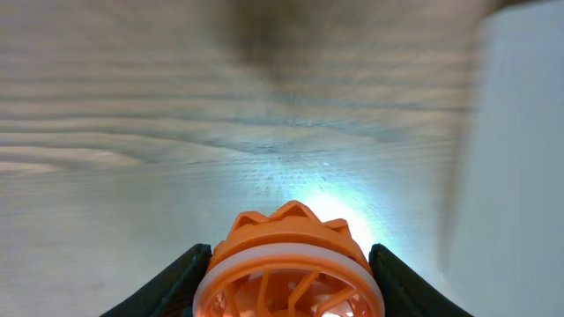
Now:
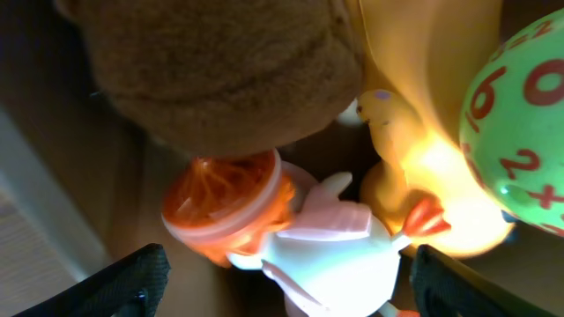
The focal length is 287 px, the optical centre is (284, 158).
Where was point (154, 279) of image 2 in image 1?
on the gripper
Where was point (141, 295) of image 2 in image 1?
on the gripper
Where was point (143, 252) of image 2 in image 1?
on the gripper
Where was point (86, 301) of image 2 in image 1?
on the gripper
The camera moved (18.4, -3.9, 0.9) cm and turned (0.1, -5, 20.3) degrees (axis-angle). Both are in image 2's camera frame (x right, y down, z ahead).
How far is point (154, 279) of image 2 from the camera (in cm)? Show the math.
Match in image 1: it moves with the camera, so can't triangulate
Depth by eye ~ 9.1 cm
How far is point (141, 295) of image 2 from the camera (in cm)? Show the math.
Match in image 1: it moves with the camera, so can't triangulate
Depth by eye ~ 8.5 cm
